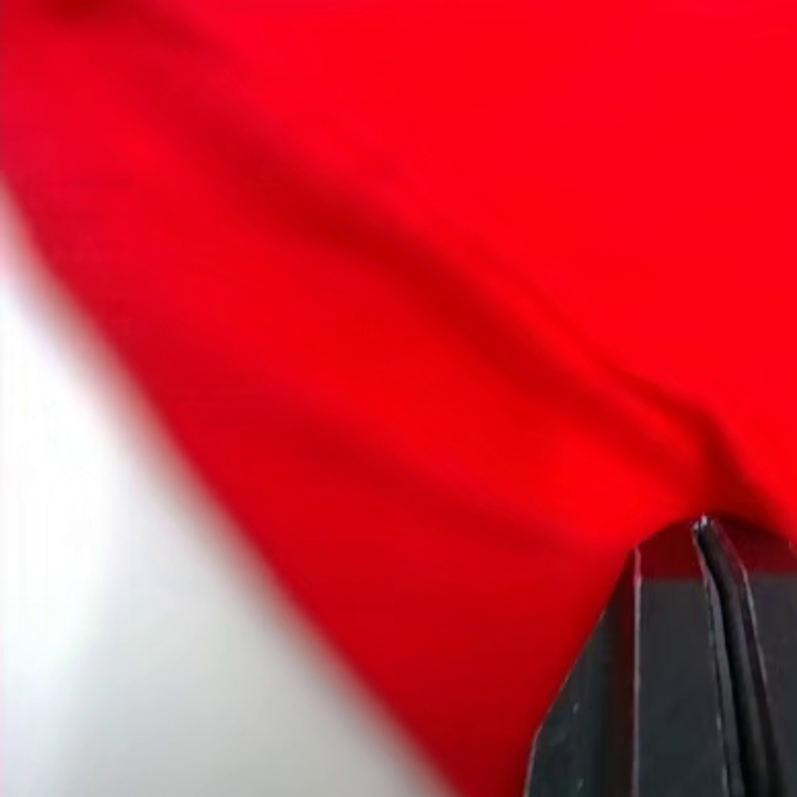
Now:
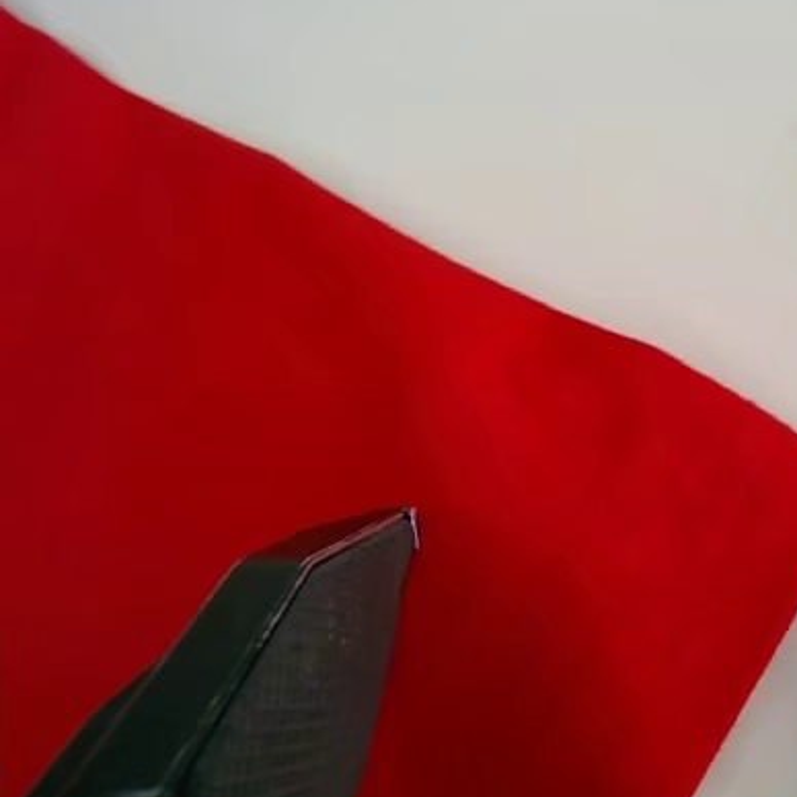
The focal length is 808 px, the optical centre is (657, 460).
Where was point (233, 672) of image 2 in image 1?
on the gripper
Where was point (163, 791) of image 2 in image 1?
on the gripper
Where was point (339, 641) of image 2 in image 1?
on the gripper
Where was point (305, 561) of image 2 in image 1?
on the gripper
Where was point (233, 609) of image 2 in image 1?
on the gripper
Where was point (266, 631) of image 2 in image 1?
on the gripper
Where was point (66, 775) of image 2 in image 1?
on the gripper
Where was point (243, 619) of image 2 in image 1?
on the gripper
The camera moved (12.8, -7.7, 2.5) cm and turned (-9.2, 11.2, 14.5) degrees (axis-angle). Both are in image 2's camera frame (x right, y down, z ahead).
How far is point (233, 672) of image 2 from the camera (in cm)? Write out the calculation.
Match in image 1: it moves with the camera, so can't triangulate
Estimated depth ≈ 5.9 cm
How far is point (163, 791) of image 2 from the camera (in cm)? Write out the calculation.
Match in image 1: it moves with the camera, so can't triangulate
Estimated depth ≈ 5.2 cm
